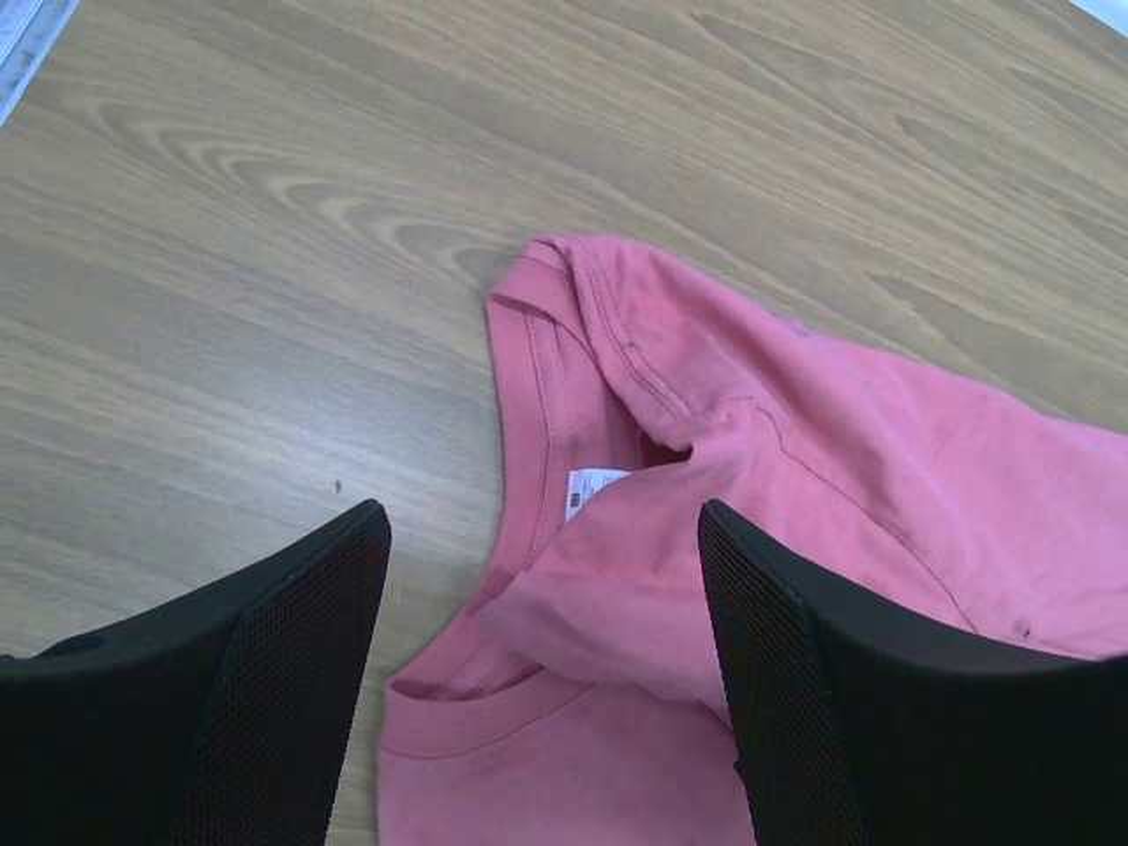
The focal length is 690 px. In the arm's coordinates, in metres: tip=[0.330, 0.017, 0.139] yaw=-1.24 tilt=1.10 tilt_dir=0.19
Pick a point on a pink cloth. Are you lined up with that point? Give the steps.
Pink cloth: pixel (561, 718)
Spot straight below the gripper: (468, 535)
Error right in the picture ≈ 0.038 m
Error up in the picture ≈ -0.071 m
Picture right, in the arm's axes = (cos(yaw), sin(yaw)) = (cos(-1.24), sin(-1.24)) = (0.325, -0.946)
Picture up, in the arm's axes = (-sin(yaw), cos(yaw)) = (0.946, 0.325)
Move = error right × picture right + error up × picture up = 0.038 × (0.325, -0.946) + (-0.071) × (0.946, 0.325) = (-0.055, -0.059) m
New position = tip + move = (0.330, 0.017) + (-0.055, -0.059) = (0.275, -0.042) m
Length of the move = √((-0.055)² + (-0.059)²) = 0.081 m
Lined up (within 0.02 m)? 0.081 ≥ 0.02, so no
